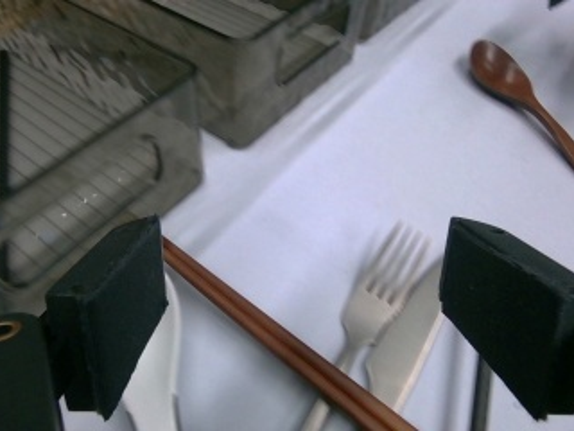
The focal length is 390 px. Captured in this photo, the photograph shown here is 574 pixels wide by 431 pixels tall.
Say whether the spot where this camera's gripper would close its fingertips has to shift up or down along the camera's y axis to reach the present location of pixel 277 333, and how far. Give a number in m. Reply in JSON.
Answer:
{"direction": "down", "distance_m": 0.045}

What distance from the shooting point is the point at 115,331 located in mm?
70

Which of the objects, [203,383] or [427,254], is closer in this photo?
[203,383]

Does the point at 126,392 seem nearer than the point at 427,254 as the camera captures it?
Yes

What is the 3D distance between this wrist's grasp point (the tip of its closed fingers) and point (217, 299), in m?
0.079

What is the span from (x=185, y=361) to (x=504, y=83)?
11.89 inches

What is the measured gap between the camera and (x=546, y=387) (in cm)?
7.0

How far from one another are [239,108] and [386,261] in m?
0.121

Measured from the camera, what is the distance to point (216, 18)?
13.72 inches

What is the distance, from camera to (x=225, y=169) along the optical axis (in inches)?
9.54

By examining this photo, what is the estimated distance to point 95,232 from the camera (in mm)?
173

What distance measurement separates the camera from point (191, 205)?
22.3 centimetres

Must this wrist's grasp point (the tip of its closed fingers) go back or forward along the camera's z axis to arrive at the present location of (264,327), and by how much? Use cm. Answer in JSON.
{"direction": "forward", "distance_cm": 5.8}

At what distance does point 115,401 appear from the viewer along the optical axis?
0.070 meters

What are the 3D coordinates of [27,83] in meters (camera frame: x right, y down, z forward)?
(-0.189, -0.096, 0.271)

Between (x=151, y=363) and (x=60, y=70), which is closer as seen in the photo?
(x=151, y=363)

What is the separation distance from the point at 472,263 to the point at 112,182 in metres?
0.144

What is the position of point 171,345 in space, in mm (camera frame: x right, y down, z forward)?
(-50, 56, 166)

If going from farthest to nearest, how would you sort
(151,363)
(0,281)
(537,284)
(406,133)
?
(406,133)
(151,363)
(0,281)
(537,284)

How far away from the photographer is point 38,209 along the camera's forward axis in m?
0.137

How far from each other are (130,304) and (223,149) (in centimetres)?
18.7

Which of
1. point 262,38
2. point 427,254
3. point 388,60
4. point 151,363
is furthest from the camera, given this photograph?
point 388,60

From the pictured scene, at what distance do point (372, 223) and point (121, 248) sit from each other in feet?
0.565

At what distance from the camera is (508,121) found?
30.0 centimetres

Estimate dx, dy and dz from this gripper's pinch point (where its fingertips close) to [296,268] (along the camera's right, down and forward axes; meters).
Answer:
(0.000, 0.022, 0.093)

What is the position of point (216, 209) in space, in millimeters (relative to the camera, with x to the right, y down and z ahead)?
(-41, -4, 224)

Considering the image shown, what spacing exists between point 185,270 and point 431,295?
12.4cm
